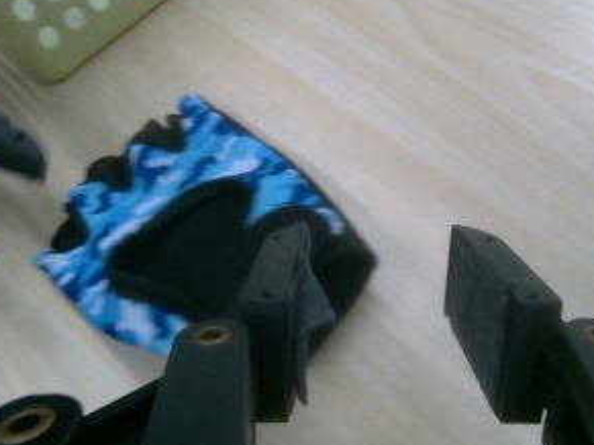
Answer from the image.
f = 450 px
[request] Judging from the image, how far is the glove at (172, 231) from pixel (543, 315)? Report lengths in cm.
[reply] 13.1 centimeters
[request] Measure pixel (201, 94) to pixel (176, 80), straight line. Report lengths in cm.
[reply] 1.8 centimeters
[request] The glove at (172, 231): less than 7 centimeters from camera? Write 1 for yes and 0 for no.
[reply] 0
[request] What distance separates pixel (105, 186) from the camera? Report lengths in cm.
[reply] 18.4 centimeters
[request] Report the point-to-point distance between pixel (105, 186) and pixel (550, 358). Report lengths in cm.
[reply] 16.9 centimeters
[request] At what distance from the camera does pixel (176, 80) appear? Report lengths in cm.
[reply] 22.8 centimeters
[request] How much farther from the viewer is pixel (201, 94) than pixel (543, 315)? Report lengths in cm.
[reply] 15.5 centimeters
